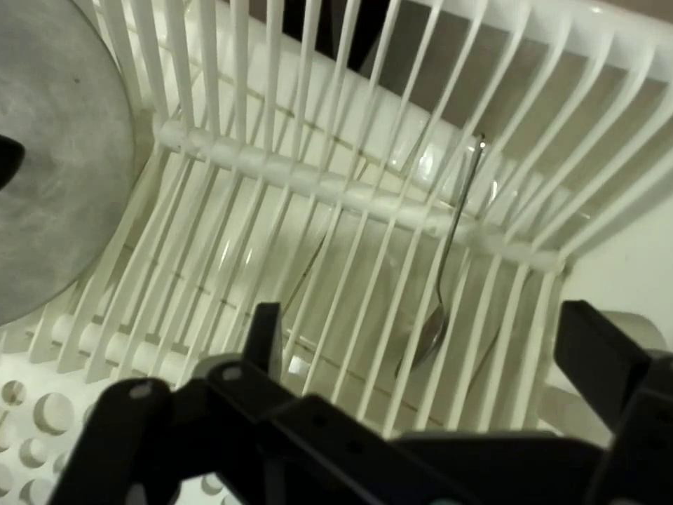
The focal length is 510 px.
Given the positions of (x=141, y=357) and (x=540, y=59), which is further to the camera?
(x=141, y=357)

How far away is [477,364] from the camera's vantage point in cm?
28.1

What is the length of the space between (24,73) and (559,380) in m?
0.280

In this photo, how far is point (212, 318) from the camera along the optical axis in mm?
286

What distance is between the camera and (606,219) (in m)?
0.246

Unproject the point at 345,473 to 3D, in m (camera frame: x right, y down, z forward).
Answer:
(0.001, 0.034, 0.079)

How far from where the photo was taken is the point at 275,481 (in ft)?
0.318

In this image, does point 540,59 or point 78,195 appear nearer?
point 540,59

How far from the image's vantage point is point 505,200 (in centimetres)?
28.2

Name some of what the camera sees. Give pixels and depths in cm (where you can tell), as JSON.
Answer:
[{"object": "white dishrack", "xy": [659, 274], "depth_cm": 21.9}, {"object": "metal spoon", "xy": [432, 330], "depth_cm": 28.2}, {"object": "round glass lid", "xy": [8, 266]}]

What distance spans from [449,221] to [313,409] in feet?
0.667

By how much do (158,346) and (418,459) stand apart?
225mm

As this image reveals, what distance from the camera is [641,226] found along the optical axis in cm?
23.9

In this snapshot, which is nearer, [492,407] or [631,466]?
[631,466]

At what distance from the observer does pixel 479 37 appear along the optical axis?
208 millimetres

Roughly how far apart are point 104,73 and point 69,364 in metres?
0.152

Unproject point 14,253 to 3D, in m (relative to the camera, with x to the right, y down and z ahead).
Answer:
(-0.139, 0.000, 0.219)

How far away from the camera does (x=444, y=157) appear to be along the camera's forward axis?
293 mm
